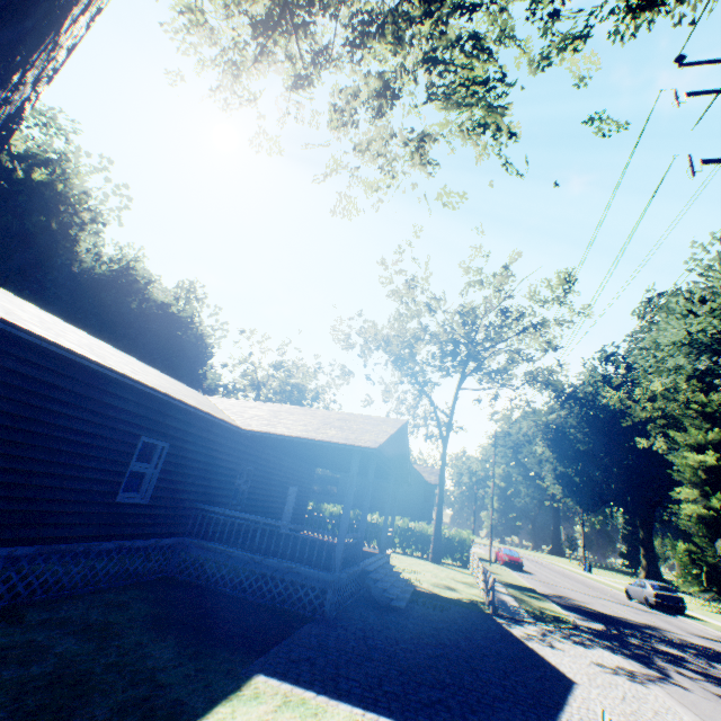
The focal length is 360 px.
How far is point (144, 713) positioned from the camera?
460 centimetres

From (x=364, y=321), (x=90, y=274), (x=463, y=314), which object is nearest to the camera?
(x=463, y=314)

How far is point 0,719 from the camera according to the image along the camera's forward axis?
160 inches

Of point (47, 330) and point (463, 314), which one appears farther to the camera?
point (463, 314)

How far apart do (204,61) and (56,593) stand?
58.4 ft

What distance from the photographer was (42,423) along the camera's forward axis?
22.9 feet

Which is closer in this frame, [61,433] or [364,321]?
[61,433]

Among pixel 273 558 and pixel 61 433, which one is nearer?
pixel 61 433

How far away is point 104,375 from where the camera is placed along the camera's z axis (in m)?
7.74

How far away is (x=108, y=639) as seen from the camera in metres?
6.29

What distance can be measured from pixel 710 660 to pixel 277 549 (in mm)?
16066

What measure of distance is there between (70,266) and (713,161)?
4751 cm

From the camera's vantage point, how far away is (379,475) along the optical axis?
18922 mm

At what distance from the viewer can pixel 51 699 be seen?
4535 mm

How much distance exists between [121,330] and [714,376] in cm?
6241

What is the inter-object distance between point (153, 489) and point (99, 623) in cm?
335

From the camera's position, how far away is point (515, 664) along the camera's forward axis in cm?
886

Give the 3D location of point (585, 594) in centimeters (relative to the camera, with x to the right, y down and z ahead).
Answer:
(1562, 1625, 2506)

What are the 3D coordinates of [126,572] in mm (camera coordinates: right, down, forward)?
(-6611, 6006, 10195)

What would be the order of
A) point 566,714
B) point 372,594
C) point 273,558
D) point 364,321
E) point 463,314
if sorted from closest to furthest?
point 566,714 → point 273,558 → point 372,594 → point 463,314 → point 364,321

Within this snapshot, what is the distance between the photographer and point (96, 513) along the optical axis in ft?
26.9

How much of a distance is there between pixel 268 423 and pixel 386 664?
7.51 m

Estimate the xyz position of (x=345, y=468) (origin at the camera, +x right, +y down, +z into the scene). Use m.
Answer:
(-0.77, 5.42, 18.16)
